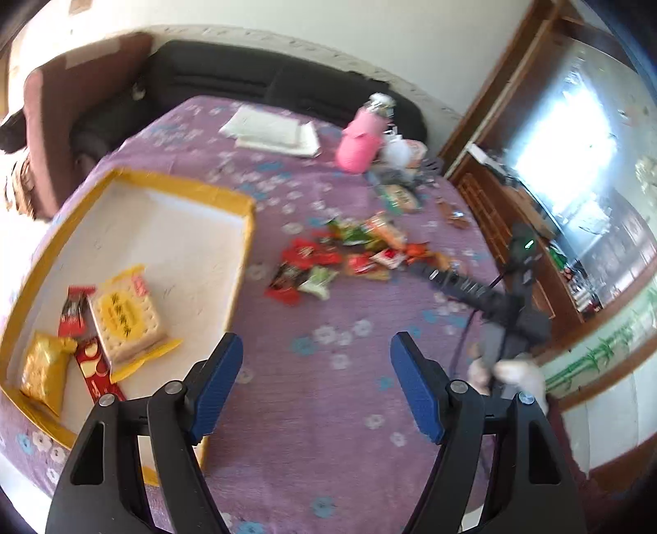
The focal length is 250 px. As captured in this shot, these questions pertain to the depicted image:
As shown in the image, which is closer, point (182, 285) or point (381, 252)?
point (182, 285)

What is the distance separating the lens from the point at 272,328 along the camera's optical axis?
0.26 m

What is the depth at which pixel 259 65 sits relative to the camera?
1066 mm

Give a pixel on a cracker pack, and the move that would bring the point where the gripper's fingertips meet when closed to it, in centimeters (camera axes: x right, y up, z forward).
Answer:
[125, 316], offset (-17.4, -0.8, 5.0)

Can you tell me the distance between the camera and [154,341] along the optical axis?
18.7 cm

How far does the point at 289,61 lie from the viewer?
3.569 ft

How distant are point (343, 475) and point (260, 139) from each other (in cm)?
56.8

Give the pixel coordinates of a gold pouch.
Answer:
(43, 376)

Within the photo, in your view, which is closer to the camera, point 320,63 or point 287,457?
point 287,457

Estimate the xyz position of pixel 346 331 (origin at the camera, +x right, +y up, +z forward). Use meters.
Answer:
(0.036, -0.073, 0.290)

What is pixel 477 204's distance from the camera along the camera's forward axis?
114.5 centimetres

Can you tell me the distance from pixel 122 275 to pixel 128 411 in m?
0.20

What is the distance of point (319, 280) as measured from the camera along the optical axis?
29.7cm

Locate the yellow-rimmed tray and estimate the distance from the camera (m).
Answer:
(242, 206), 0.306 m

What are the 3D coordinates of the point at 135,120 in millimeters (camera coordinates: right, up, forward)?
(-937, 770, 890)

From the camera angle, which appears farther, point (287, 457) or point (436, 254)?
point (436, 254)

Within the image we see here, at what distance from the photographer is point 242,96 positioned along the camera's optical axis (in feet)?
3.75

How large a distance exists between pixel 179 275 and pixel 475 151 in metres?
1.55

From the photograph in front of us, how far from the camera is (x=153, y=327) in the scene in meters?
0.19

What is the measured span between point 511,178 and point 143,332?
1.67 metres
